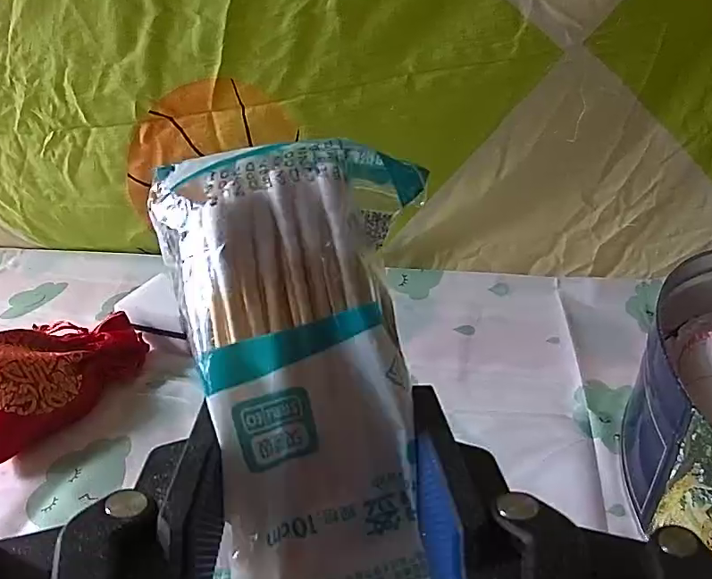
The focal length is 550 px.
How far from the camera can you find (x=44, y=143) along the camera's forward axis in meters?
0.39

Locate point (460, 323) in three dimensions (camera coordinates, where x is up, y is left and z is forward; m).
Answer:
(-0.022, -0.067, 0.350)

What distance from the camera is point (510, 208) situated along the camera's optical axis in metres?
0.39

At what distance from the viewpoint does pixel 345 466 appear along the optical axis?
10.3 cm

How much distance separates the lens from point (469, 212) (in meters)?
0.39

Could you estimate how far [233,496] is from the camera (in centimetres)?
10.0

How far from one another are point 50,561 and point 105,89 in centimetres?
37.3

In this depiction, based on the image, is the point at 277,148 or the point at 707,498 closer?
the point at 277,148

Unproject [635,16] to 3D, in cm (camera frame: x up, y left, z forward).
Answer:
(17.4, -18.7, 29.3)

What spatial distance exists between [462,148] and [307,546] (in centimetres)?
31.3

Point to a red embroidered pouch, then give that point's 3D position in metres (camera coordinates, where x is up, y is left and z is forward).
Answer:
[42,376], at (-0.047, 0.160, 0.248)

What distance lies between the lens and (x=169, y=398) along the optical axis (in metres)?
0.28

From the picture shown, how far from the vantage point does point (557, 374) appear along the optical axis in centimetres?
29.2

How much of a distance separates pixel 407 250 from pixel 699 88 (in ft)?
0.84

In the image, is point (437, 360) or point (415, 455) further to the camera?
point (437, 360)

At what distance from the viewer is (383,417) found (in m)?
0.11

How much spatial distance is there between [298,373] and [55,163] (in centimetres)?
39.3

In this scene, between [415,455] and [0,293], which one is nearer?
[415,455]
